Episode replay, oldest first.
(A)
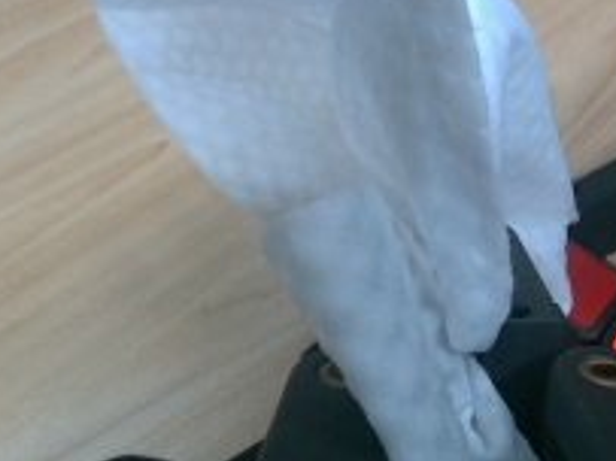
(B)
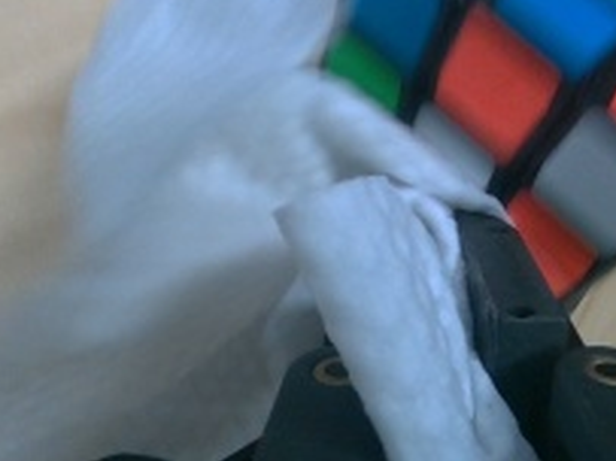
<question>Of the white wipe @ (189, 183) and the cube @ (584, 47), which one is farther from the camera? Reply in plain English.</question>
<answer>Of the cube @ (584, 47) and the white wipe @ (189, 183), the more distant from the viewpoint is the white wipe.</answer>
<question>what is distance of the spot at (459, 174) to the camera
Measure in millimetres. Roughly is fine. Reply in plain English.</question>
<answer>The spot at (459, 174) has a depth from the camera of 91 mm.</answer>
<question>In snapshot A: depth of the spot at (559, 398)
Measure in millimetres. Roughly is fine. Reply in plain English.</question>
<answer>From where the picture was taken, the spot at (559, 398) is about 69 mm away.</answer>
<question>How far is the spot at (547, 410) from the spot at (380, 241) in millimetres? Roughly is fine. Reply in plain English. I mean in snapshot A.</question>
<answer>As the crow flies, the spot at (547, 410) to the spot at (380, 241) is 28 mm.</answer>
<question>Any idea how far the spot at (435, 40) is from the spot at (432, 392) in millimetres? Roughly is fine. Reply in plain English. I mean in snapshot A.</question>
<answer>The spot at (435, 40) and the spot at (432, 392) sit about 40 mm from each other.</answer>
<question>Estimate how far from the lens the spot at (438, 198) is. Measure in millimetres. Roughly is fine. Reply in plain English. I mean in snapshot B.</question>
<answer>The depth at the spot at (438, 198) is 91 mm.</answer>
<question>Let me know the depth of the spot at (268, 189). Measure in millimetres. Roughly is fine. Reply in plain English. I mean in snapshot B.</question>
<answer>The camera is separated from the spot at (268, 189) by 103 mm.</answer>
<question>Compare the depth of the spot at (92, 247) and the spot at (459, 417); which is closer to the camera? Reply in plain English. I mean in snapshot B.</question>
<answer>The nearer to the camera, of the spot at (92, 247) and the spot at (459, 417), is the spot at (459, 417).</answer>
